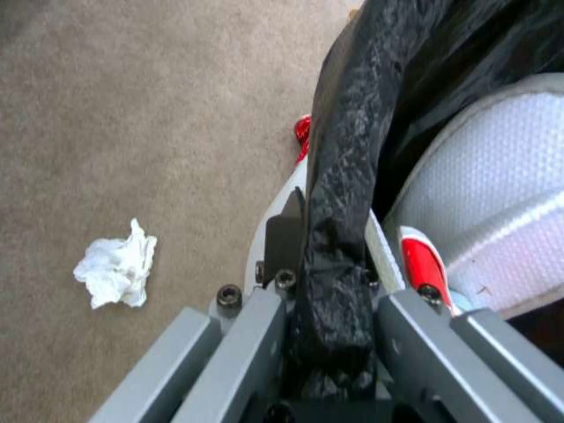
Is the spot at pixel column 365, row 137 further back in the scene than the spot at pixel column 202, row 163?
No
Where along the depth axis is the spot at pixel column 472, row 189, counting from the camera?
0.181 m
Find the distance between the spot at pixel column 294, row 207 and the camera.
0.128 m
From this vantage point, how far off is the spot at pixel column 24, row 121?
0.451 m
